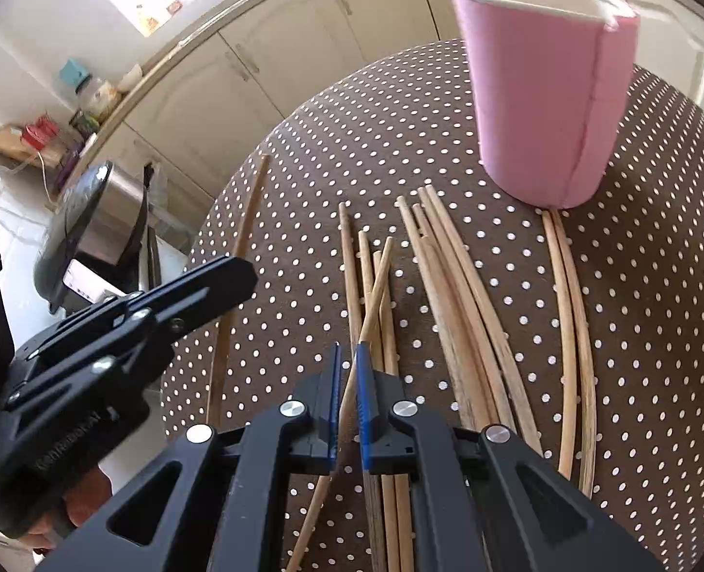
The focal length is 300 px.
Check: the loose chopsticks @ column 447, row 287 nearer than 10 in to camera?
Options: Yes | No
Yes
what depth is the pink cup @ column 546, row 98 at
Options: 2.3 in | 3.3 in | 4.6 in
3.3 in
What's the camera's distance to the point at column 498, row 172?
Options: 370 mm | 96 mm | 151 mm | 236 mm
151 mm
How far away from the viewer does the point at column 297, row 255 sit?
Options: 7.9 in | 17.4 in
7.9 in
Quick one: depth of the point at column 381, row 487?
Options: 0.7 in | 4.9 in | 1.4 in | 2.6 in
4.9 in
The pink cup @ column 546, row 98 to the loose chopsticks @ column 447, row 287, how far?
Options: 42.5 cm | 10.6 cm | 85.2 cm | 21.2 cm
10.6 cm
